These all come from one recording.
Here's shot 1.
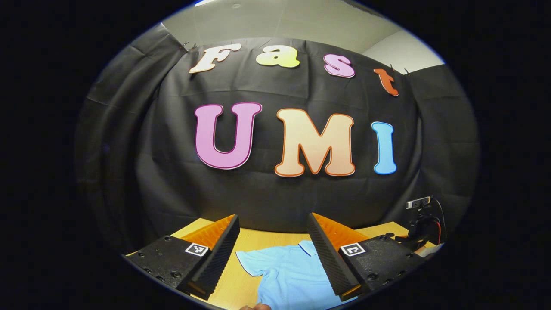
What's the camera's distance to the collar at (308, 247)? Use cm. 39.5 cm
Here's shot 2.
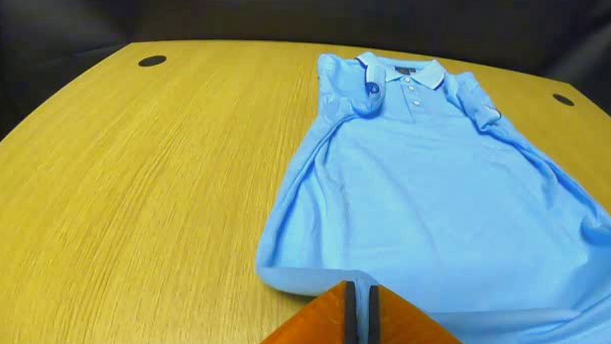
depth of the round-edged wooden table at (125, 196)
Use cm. 26.5 cm
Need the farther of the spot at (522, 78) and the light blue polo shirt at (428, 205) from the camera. The spot at (522, 78)
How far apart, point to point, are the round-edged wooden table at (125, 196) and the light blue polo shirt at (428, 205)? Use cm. 27.5 cm
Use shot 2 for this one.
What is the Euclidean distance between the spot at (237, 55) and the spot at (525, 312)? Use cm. 57.6 cm
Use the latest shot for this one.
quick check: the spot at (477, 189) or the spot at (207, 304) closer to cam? The spot at (207, 304)
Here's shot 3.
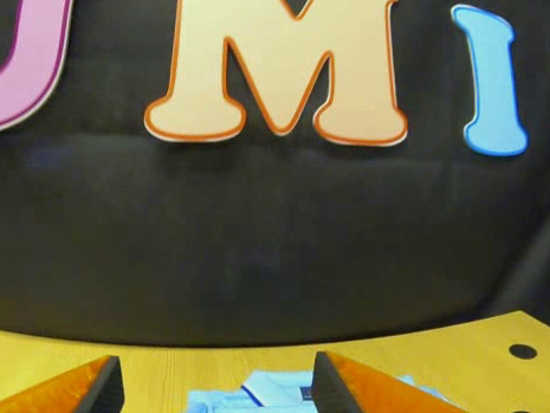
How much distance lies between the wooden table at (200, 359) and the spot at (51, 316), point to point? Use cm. 20.6 cm
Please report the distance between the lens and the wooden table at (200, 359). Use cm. 44.3 cm
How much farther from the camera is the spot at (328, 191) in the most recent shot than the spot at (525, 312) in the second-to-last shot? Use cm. 29.6 cm
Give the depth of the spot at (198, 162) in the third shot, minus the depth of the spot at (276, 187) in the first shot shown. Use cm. -10.6 cm
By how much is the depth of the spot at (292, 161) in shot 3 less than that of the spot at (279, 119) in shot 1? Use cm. 8.5 cm
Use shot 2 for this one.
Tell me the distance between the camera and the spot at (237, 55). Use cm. 53.5 cm
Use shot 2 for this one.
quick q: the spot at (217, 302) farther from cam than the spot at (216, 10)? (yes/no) No
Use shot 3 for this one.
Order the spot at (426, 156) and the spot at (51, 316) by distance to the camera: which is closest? The spot at (51, 316)
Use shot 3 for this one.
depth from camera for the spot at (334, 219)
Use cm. 46.7 cm
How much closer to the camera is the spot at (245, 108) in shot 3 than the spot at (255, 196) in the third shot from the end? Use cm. 11.2 cm
